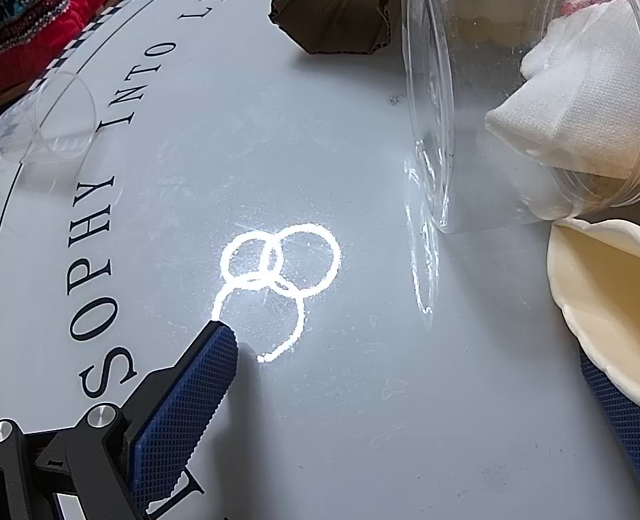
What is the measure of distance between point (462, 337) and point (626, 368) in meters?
0.048

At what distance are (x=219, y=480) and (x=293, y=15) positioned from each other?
0.192m

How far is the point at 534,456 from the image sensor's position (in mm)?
89

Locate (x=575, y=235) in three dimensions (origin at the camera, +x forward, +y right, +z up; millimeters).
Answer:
(96, 67, 6)

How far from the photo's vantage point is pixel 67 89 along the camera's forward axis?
8.81 inches

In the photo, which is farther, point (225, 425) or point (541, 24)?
point (225, 425)

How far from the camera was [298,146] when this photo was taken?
0.156 metres

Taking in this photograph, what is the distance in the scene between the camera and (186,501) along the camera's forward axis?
0.100 meters

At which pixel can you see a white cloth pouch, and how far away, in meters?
(631, 112), 0.069 meters

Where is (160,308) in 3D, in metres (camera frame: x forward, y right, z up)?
(0.131, -0.053, -0.016)

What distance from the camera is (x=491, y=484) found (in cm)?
8.8

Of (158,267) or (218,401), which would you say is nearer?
(218,401)

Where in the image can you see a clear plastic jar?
(516, 86)

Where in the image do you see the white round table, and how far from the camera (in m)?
(340,465), 0.099 m

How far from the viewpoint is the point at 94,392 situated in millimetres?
120

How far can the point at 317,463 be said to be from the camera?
0.329 ft

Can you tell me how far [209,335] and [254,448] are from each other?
0.032 m

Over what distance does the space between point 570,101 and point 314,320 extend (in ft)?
0.289

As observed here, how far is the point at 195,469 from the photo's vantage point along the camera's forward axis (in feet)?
0.342

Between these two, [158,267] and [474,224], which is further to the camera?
[158,267]

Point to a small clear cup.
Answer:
(54, 119)
